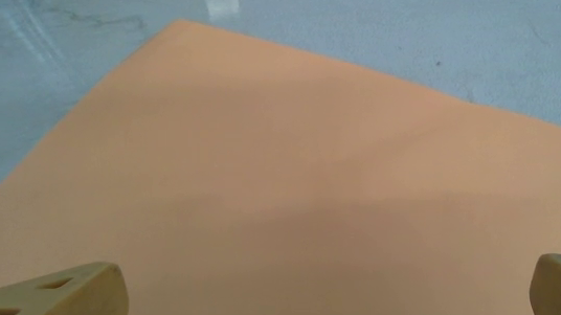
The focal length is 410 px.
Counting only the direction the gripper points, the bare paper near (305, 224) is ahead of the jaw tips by 2.9in.
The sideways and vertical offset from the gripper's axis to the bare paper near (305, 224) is 0.3in left and 1.8in down.
